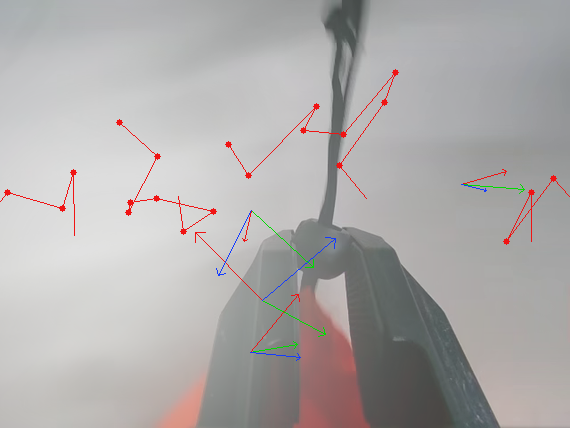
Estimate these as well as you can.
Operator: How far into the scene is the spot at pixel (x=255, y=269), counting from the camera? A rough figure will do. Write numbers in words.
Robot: eight centimetres
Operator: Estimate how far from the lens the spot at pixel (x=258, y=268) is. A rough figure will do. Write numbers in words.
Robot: eight centimetres
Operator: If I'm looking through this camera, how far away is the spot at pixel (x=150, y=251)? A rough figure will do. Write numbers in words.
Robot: thirteen centimetres
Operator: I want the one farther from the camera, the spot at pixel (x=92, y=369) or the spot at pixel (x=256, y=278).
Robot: the spot at pixel (x=92, y=369)
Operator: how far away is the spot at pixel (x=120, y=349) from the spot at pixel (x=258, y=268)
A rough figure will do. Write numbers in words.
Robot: seven centimetres
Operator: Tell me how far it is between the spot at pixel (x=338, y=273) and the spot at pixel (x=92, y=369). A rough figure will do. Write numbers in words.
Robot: nine centimetres
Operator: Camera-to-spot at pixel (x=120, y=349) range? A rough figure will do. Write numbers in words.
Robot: eleven centimetres
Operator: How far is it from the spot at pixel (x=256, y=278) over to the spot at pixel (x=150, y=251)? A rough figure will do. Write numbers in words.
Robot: seven centimetres
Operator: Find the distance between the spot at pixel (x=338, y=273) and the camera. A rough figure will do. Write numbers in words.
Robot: nine centimetres
